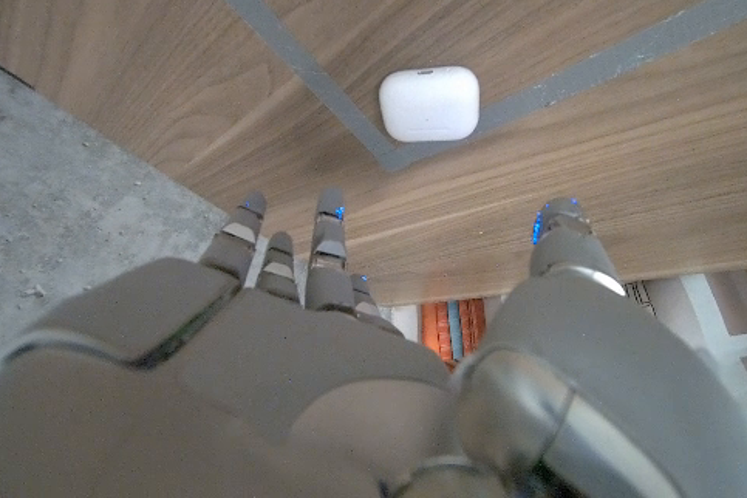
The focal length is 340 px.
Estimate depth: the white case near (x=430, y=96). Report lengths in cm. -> 19.8 cm
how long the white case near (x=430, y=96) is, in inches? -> 2.2 in
